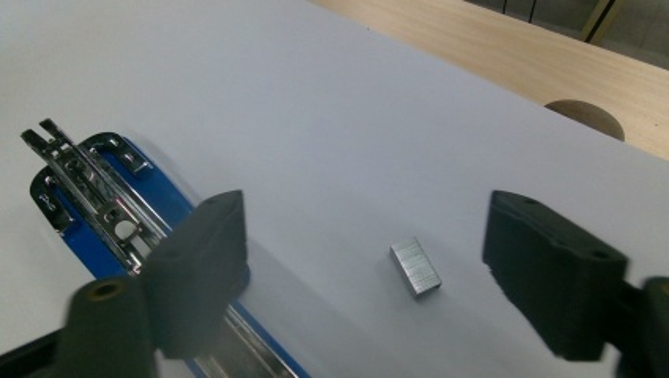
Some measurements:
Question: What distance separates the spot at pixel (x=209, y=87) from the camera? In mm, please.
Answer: 233 mm

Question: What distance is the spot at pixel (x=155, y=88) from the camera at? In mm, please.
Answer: 238 mm

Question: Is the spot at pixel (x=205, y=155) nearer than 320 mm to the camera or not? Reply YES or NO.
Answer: YES

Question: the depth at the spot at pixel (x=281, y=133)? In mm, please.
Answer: 205 mm

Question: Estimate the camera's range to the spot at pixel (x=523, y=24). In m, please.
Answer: 0.271 m

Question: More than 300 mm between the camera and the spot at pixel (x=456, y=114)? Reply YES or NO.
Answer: NO

